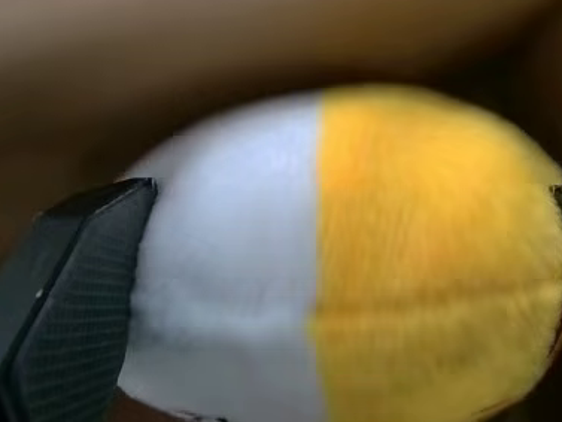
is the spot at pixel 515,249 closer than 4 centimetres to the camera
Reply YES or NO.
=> NO.
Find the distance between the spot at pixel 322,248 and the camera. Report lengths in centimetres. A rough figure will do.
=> 9 centimetres.
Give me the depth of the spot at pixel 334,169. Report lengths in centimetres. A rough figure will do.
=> 9 centimetres.
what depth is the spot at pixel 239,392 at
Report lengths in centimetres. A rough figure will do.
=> 9 centimetres.
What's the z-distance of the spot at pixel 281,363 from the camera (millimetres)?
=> 86 millimetres.
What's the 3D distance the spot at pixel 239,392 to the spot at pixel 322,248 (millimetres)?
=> 27 millimetres.
